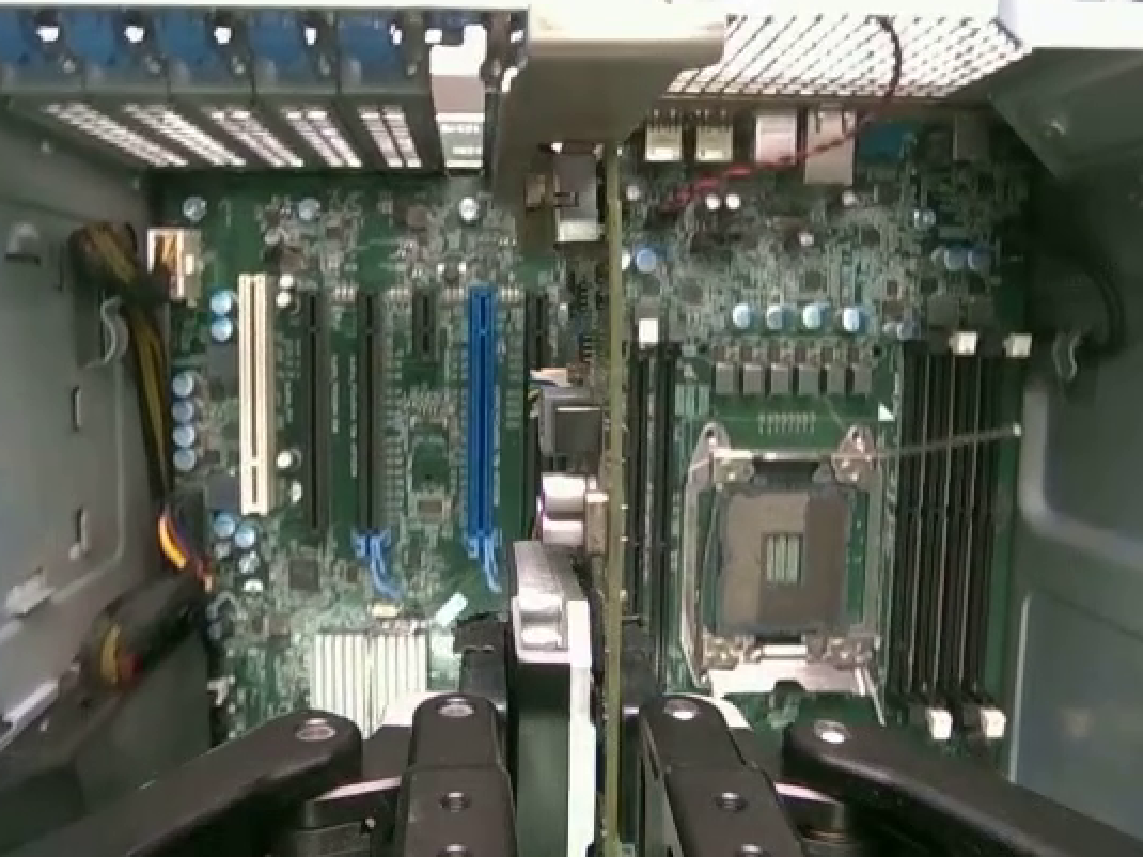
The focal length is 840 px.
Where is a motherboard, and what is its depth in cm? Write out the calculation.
Position in the image: (385, 353)
Edges: (175, 430), (1012, 417)
Size in the image = sqrt((1012 - 175)**2 + (430 - 417)**2) = 837 px
True size ~ 31.4 cm
Depth = focal length * true size / size in the image = 840 * 31.4 / 837 = 31.5 cm
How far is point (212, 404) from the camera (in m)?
0.31
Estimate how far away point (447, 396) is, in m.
0.31
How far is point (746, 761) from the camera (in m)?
0.10
